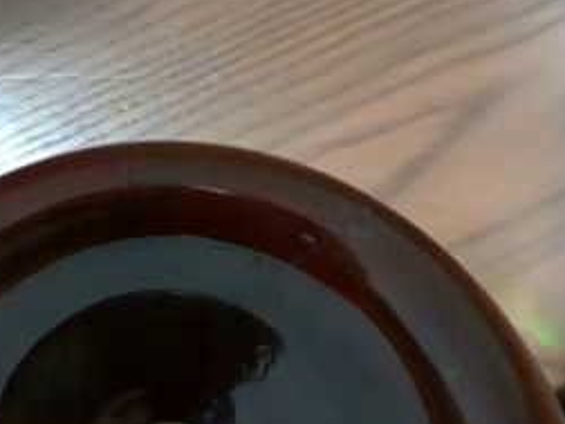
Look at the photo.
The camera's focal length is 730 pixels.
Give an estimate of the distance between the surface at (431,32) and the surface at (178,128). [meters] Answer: About 0.093 metres
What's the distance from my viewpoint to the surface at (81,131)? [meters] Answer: About 0.199 metres
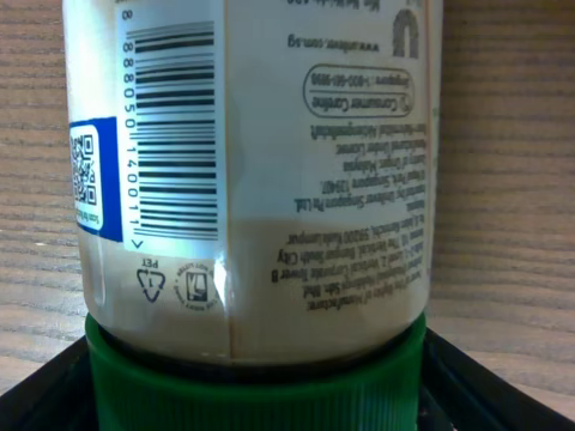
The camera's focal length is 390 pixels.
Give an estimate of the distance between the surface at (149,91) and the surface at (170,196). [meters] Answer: About 0.016 metres
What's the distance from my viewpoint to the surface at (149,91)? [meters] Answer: About 0.055 metres
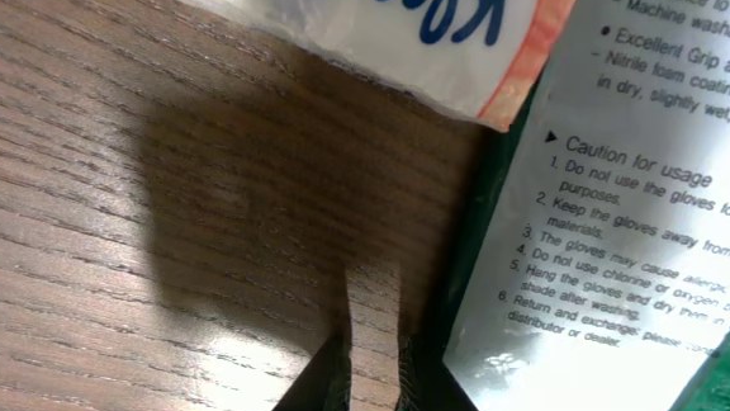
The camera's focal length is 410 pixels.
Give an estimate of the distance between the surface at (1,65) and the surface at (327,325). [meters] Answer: About 0.075 metres
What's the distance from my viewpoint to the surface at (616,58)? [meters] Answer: About 0.072 metres
